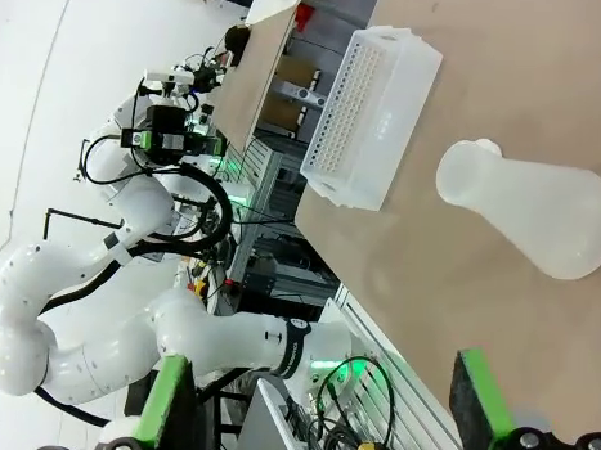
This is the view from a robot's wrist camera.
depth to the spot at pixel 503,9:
0.548 m
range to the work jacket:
No work jacket visible
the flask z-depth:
0.321 m
